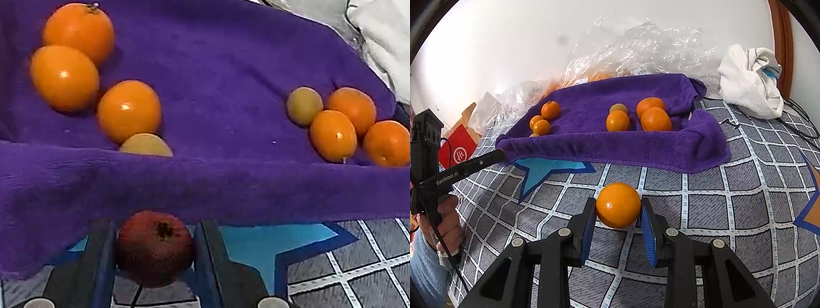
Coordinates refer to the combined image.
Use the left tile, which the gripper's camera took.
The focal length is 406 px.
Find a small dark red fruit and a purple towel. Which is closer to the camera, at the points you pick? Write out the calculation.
Small dark red fruit: pixel (153, 247), depth ≈ 11.0 cm
Purple towel: pixel (226, 61), depth ≈ 31.7 cm
Comparison: 11.0 < 31.7
Closer: small dark red fruit
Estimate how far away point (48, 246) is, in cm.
14.4
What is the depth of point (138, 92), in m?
0.196
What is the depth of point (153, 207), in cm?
16.2
